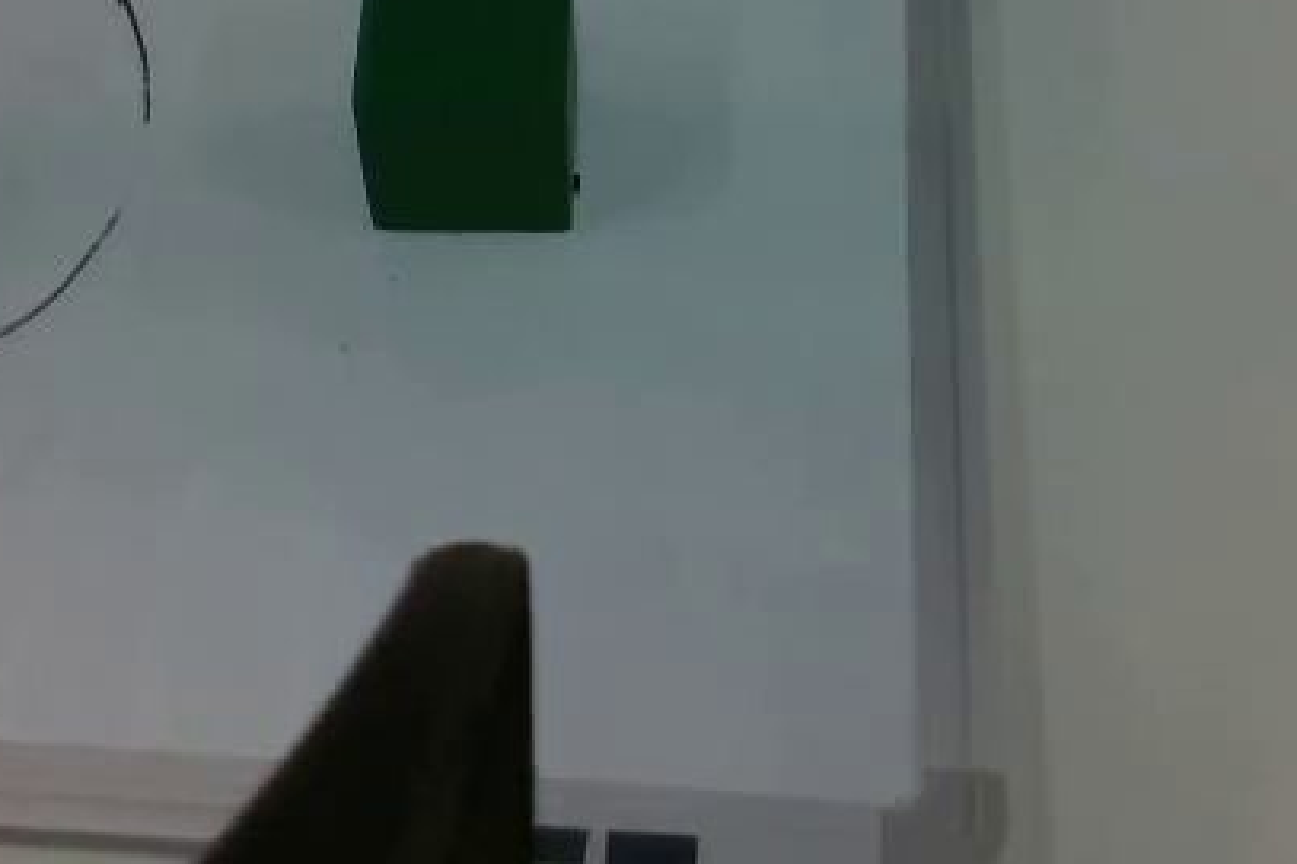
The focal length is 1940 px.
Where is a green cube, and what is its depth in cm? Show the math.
Location: (463, 68)
Edges: (355, 86), (575, 92)
Span in pixels = √((575 − 355)² + (92 − 86)²) = 220 px
Real span ≈ 4.9 cm
Depth = focal length × real span / span in pixels = 1940 × 4.9 / 220 = 43.2 cm
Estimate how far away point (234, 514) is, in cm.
42.5
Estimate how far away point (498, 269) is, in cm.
46.5
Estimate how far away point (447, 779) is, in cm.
8.9
